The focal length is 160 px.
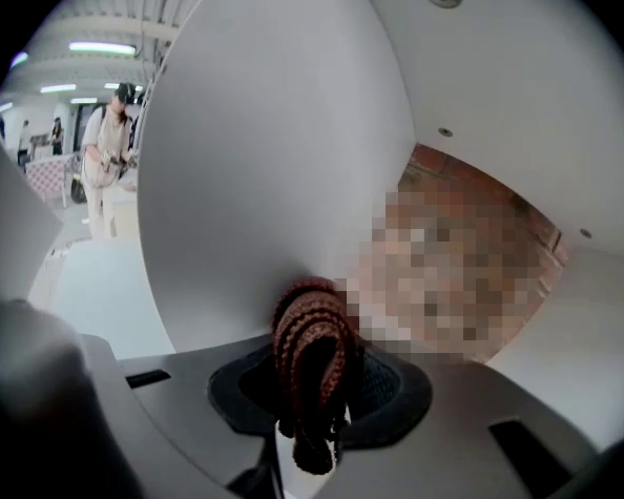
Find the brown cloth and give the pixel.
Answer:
(315, 362)

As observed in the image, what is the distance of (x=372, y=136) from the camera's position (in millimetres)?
84

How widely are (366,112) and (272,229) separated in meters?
0.080

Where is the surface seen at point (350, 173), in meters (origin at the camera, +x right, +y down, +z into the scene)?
(0.023, -0.046, 0.090)

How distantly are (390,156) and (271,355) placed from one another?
0.553 feet

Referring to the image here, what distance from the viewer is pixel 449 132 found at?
97 millimetres

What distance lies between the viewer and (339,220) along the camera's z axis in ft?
0.366

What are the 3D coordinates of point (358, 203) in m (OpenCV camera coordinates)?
(0.037, -0.037, 0.120)

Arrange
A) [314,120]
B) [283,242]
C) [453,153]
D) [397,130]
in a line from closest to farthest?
[314,120] < [283,242] < [397,130] < [453,153]

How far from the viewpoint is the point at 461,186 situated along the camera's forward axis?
0.194 metres

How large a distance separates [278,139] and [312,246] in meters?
0.066

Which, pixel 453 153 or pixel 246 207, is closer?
pixel 246 207

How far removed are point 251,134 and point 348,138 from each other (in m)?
0.052

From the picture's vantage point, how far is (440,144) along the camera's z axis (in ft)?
0.408

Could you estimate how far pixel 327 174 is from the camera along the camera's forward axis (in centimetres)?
7.6

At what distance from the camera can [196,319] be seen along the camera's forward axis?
0.061 metres

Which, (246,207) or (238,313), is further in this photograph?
(238,313)

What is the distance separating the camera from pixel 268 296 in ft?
0.309
